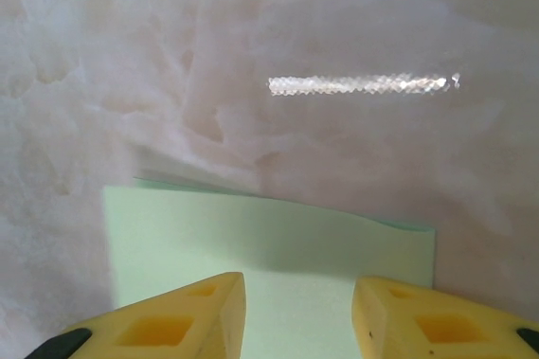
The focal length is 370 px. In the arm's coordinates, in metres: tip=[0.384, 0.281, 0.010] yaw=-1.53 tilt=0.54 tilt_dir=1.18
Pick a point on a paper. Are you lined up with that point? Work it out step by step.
Paper: pixel (299, 254)
Spot straight below the gripper: (313, 281)
Error right in the picture ≈ -0.004 m
Error up in the picture ≈ 0.007 m
Picture right, in the arm's axes = (cos(yaw), sin(yaw)) = (cos(-1.53), sin(-1.53)) = (0.041, -0.999)
Picture up, in the arm's axes = (-sin(yaw), cos(yaw)) = (0.999, 0.041)
Move = error right · picture right + error up · picture up = -0.004 · (0.041, -0.999) + 0.007 · (0.999, 0.041) = (0.007, 0.004) m
Goal = tip + move = (0.384, 0.281) + (0.007, 0.004) = (0.391, 0.285) m
Length of the move = √(0.007² + 0.004²) = 0.008 m
Lined up (within 0.02 m)? 0.008 < 0.02, so yes
